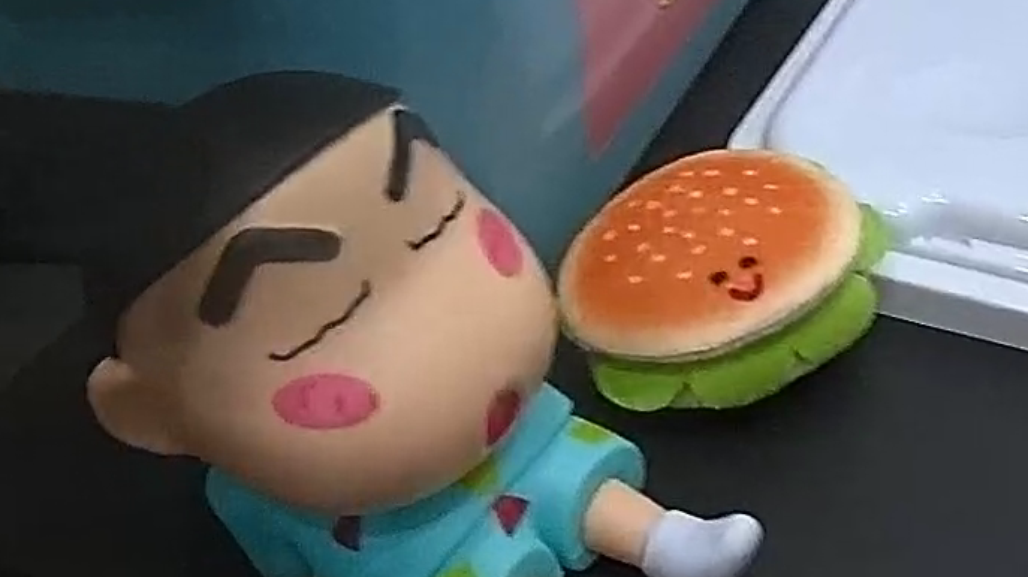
**Question:** Right or left? Which way must the burger be moved for it to appear horizontally centred in the photo?
**Answer:** Left

**Question:** Which direction, right or left, gets the doll over to the burger?
**Answer:** Right

**Question:** Is the burger narrow enough to fit between fingers with a 10 cm opening?
**Answer:** Yes

**Question:** For moving the doll to the burger, state the direction in the image: up or down.
**Answer:** Up

